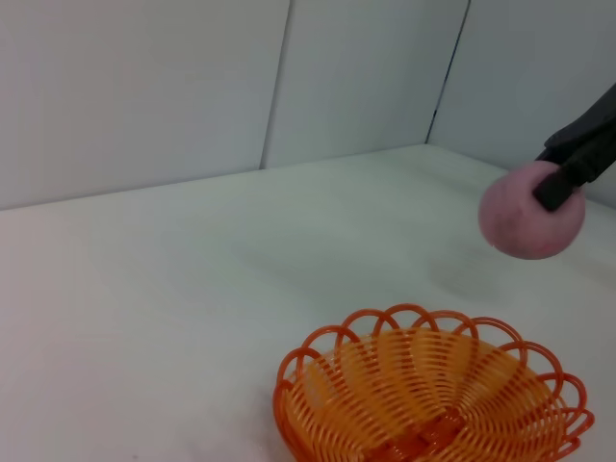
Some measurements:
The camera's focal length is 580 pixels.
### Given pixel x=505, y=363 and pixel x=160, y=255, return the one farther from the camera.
pixel x=160, y=255

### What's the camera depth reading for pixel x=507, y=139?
about 854 mm

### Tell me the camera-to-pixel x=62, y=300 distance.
about 357 mm

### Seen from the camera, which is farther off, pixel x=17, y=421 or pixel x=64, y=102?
pixel x=64, y=102

